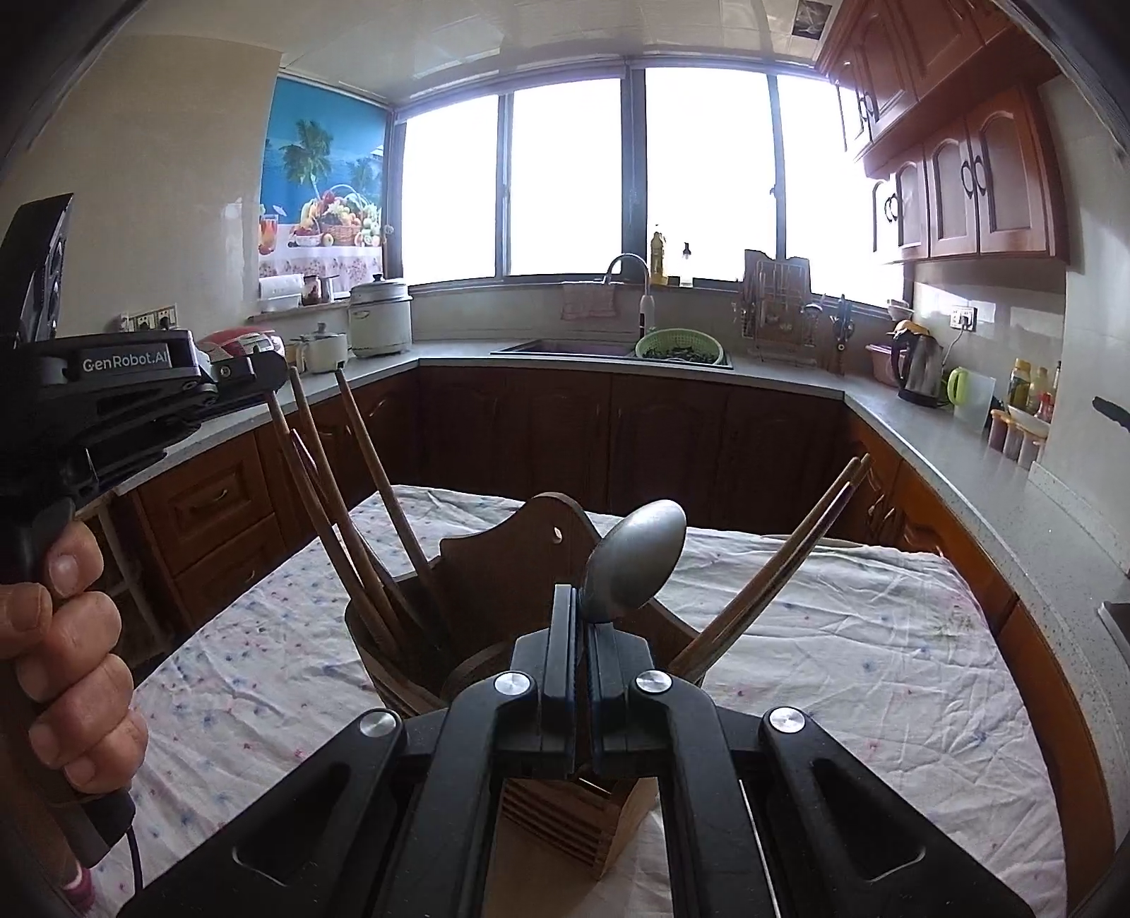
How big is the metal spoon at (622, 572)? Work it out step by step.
Actual size ≈ 3.9 cm
Endpoints: (582, 618), (681, 508)
Size in the image = √((681 - 582)² + (618 - 508)²) = 148 px
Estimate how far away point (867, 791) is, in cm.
4.4
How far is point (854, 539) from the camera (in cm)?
88.3
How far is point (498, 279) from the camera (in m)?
1.958
